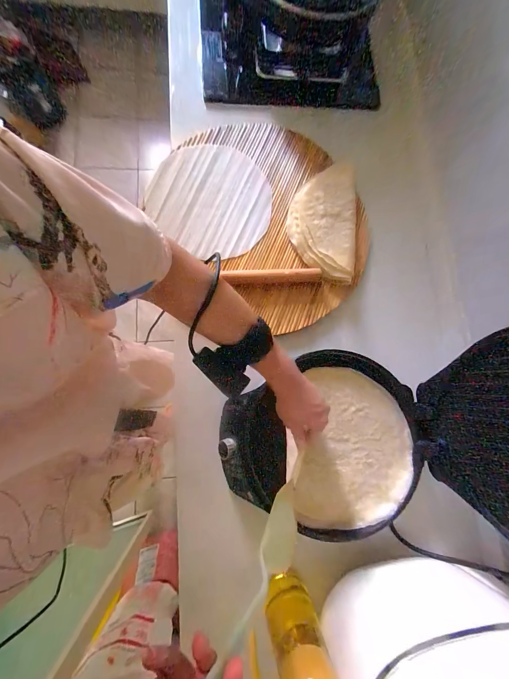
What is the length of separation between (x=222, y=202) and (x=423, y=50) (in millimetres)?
578

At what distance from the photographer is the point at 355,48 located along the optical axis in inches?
21.52

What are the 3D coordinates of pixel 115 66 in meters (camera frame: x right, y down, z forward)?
(-0.603, -1.182, 1.162)

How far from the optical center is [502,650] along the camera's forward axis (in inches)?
10.87

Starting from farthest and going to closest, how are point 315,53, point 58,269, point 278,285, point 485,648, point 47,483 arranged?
point 315,53
point 278,285
point 485,648
point 47,483
point 58,269

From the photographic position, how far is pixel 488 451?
0.391m

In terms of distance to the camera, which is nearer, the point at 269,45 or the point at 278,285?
the point at 278,285

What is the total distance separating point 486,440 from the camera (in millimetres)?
394

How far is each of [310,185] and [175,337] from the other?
87.8 centimetres

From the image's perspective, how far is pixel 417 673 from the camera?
0.897ft

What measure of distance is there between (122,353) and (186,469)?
0.351m

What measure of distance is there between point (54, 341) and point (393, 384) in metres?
0.476

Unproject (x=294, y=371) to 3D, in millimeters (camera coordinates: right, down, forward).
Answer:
(53, 43, 356)

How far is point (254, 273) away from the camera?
1.638ft

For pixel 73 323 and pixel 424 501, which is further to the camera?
pixel 424 501

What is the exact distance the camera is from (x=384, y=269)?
2.464ft

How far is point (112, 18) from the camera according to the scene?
107.8 centimetres

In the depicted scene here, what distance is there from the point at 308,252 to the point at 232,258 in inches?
5.90

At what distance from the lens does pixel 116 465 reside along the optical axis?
15.12 inches

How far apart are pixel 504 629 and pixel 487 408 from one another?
24.8 centimetres

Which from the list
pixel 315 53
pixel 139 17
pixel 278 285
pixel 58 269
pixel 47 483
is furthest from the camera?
pixel 139 17

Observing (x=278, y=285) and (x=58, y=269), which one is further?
(x=278, y=285)

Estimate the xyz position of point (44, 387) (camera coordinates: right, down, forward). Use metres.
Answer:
(-0.167, 0.038, 0.213)
